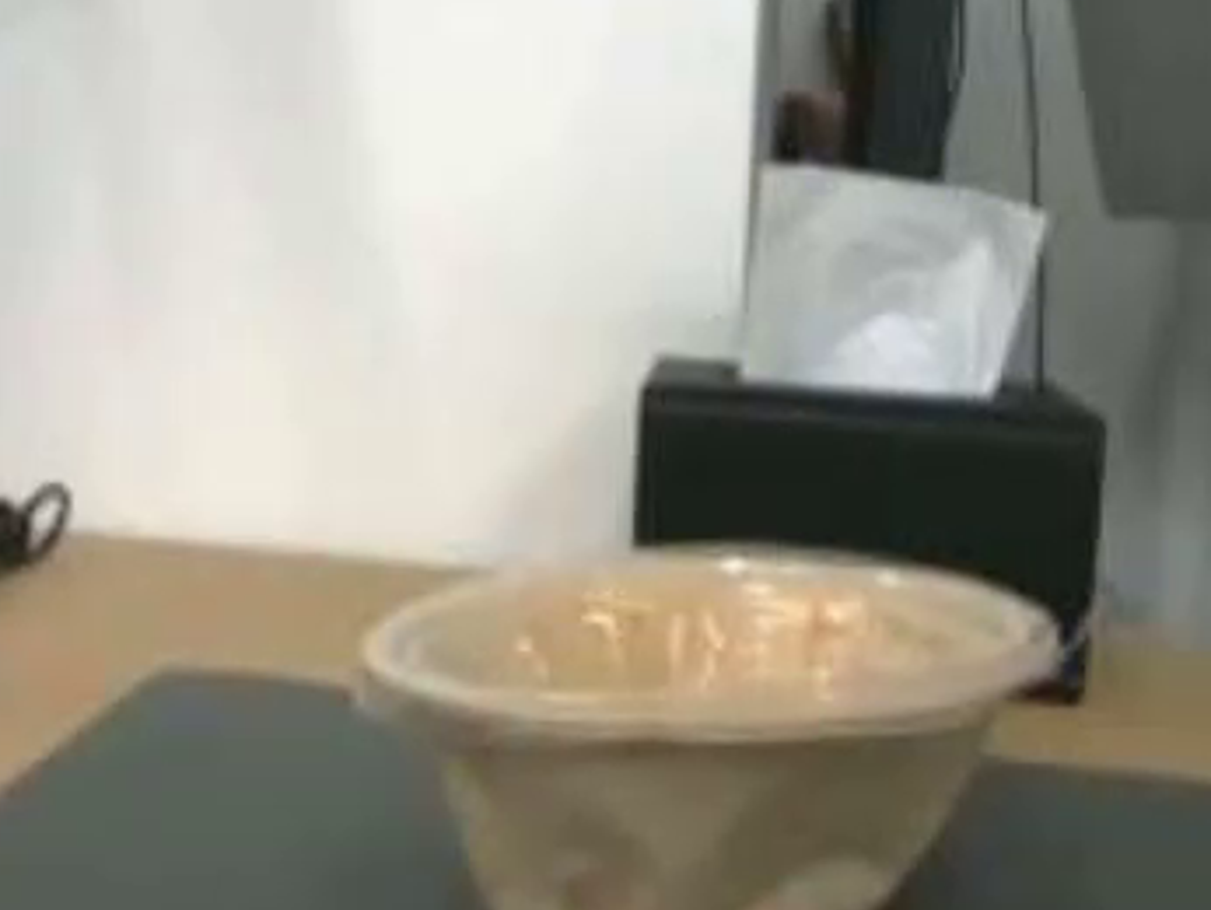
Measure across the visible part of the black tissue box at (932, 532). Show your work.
True span ≈ 19.5 cm
Endpoints: (635, 507), (1095, 547)
Span in pixels = √((1095 − 635)² + (547 − 507)²) = 462 px
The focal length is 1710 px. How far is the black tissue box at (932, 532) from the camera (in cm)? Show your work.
Distance = focal length × true span ÷ span in pixels = 1710 × 19.5 ÷ 462 = 72.2 cm
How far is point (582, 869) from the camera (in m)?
0.449
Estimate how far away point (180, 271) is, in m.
0.927
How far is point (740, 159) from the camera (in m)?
0.870
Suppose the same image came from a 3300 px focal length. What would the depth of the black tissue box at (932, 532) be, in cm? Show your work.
Distance = focal length × true span ÷ span in pixels = 3300 × 19.5 ÷ 462 = 139.3 cm
